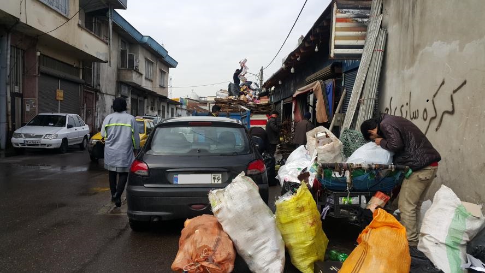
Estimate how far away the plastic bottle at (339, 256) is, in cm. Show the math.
Edges: (328, 252), (347, 257)
True size: about 19.9 cm
Size in pixels = sqrt((347 - 328)^2 + (257 - 252)^2) = 20 px
Focal length: about 340 px
Depth = focal length * true size / size in pixels = 340 * 19.9 / 20 = 338.3 cm
